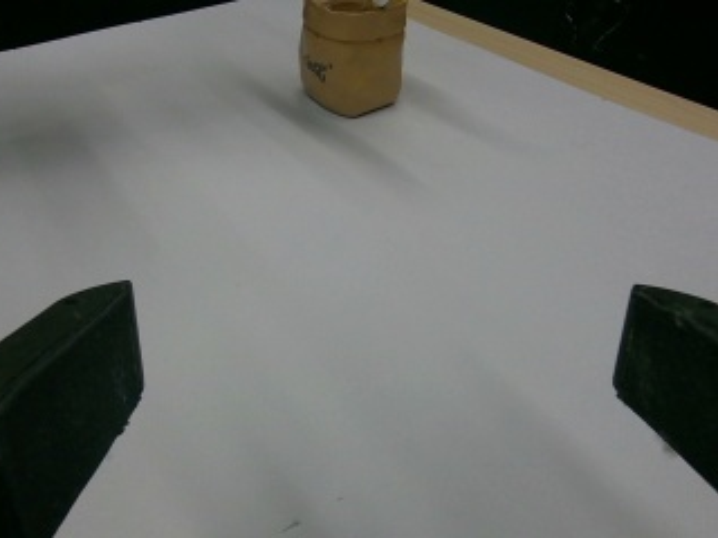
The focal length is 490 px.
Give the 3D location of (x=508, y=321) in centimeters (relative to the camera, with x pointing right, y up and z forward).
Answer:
(7.0, -2.5, 23.3)

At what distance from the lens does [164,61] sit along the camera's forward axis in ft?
1.458

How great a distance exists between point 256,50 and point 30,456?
0.473 meters

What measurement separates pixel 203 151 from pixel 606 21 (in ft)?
5.841

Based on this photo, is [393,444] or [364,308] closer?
[393,444]

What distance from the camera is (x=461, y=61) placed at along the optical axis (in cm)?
44.6

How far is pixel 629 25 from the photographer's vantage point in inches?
64.58

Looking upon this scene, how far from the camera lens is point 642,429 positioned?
19.6cm

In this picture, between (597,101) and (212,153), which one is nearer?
(212,153)

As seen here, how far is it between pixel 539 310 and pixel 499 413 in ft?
0.206

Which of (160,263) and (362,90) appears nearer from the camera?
(160,263)

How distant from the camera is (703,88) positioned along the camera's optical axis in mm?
1570

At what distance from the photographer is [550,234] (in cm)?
27.9

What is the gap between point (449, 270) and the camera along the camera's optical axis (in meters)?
0.258

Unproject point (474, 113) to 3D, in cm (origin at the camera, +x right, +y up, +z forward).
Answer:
(8.8, 12.0, 37.9)

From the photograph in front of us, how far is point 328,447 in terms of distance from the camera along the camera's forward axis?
0.187 metres

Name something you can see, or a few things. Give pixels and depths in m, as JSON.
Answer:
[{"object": "cup", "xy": [353, 54], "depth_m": 0.333}]

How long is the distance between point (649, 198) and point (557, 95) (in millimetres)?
138
